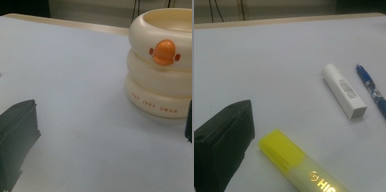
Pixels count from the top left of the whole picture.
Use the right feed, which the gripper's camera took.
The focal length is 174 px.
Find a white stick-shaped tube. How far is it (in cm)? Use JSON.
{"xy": [344, 91], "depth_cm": 21.0}
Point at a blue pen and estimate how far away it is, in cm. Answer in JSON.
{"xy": [378, 98], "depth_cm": 22.6}
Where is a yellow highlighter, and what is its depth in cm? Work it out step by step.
Pixel: (304, 171)
Opposite edges: (290, 181), (311, 157)
Apparent size = sqrt((311 - 290)^2 + (181 - 157)^2) = 32 px
Real size ≈ 2.5 cm
Distance from the camera = focal length * real size / apparent size = 174 * 2.5 / 32 = 13.6 cm
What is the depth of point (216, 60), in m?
0.268
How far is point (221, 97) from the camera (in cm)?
20.7
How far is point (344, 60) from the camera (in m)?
0.313
